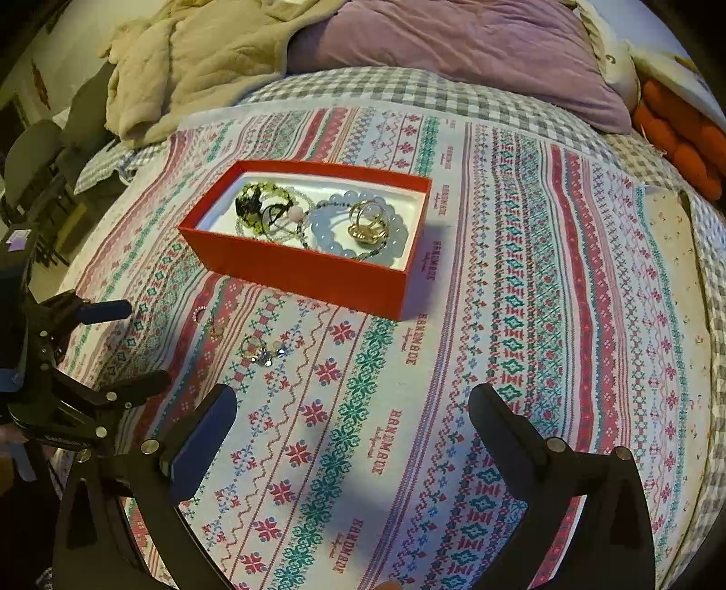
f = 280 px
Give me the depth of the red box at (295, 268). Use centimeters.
The red box at (295, 268) appears at a camera distance of 18.7 centimeters.

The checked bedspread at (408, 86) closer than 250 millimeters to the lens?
no

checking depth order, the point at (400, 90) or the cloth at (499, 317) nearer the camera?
In this photo, of the point at (400, 90) and the cloth at (499, 317), the one closer to the camera is the cloth at (499, 317).

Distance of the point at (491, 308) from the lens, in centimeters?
Measured from the camera, the point at (491, 308) is 19.6 centimeters away.

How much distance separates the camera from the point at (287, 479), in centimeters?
In this image, the depth of the point at (287, 479) is roughly 15.3 centimeters.

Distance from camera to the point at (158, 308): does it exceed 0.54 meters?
no

